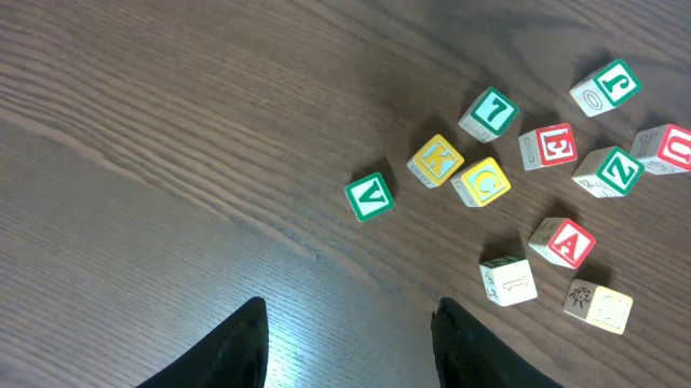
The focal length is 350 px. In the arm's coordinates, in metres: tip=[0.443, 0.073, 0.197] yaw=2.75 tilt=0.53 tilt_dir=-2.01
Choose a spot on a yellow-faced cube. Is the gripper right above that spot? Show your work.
Yellow-faced cube: at (481, 182)
Spot straight below the gripper: (340, 253)
Error right in the picture ≈ 0.108 m
Error up in the picture ≈ 0.058 m
Picture right, in the arm's axes = (cos(yaw), sin(yaw)) = (cos(2.75), sin(2.75)) = (-0.924, 0.382)
Picture up, in the arm's axes = (-sin(yaw), cos(yaw)) = (-0.382, -0.924)
Move = error right · picture right + error up · picture up = 0.108 · (-0.924, 0.382) + 0.058 · (-0.382, -0.924) = (-0.122, -0.012) m
Goal = tip + move = (0.443, 0.073) + (-0.122, -0.012) = (0.321, 0.061) m
Distance to move = √((-0.122)² + (-0.012)²) = 0.123 m
Lined up (within 0.02 m)? 0.123 ≥ 0.02, so no
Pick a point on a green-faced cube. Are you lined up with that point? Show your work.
Green-faced cube: at (610, 170)
Spot straight below the gripper: (340, 253)
Error right in the picture ≈ 0.210 m
Error up in the picture ≈ 0.068 m
Picture right, in the arm's axes = (cos(yaw), sin(yaw)) = (cos(2.75), sin(2.75)) = (-0.924, 0.382)
Picture up, in the arm's axes = (-sin(yaw), cos(yaw)) = (-0.382, -0.924)
Move = error right · picture right + error up · picture up = 0.210 · (-0.924, 0.382) + 0.068 · (-0.382, -0.924) = (-0.220, 0.017) m
Goal = tip + move = (0.443, 0.073) + (-0.220, 0.017) = (0.223, 0.090) m
Distance to move = √((-0.220)² + 0.017²) = 0.221 m
Lined up (within 0.02 m)? 0.221 ≥ 0.02, so no
